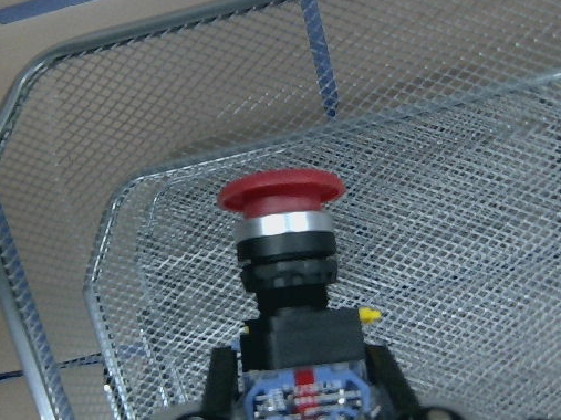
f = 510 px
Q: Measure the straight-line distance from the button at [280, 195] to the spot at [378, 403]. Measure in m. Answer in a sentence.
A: It comes to 0.064 meters.
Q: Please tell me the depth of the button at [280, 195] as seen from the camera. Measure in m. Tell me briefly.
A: Looks like 0.154 meters.
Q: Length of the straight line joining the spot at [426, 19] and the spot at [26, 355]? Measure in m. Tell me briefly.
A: About 0.281 meters apart.
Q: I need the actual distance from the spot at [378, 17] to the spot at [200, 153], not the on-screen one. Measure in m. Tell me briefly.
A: approx 0.141 meters
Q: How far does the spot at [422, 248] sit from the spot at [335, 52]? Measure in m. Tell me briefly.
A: About 0.135 meters.
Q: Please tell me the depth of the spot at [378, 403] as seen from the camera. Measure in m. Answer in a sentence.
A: That's 0.141 meters.
